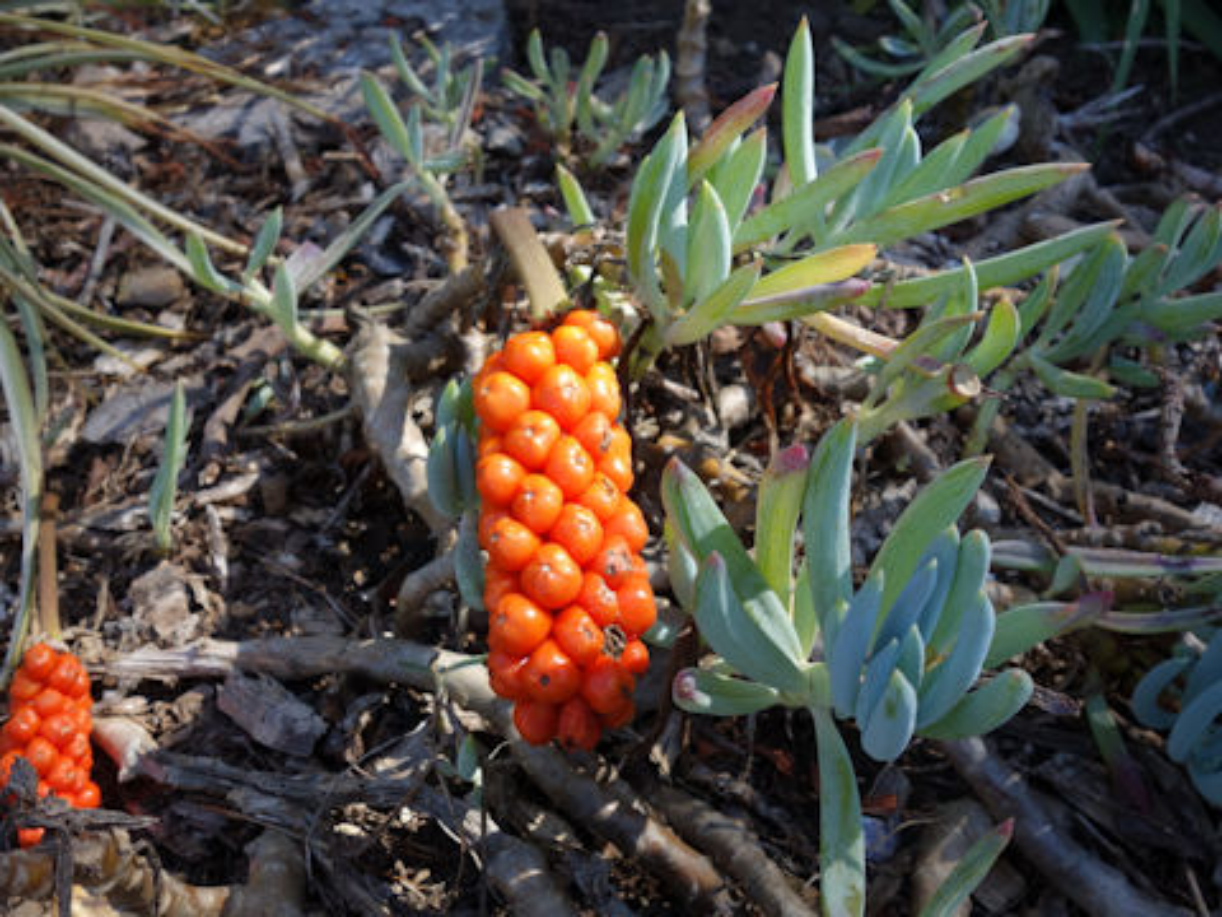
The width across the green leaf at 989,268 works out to 0.8 cm.
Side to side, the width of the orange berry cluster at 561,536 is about 4.0 cm.
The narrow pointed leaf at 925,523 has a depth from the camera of 39.8 cm.
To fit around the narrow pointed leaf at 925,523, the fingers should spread 1.0 cm.
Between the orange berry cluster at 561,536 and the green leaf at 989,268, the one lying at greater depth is the green leaf.
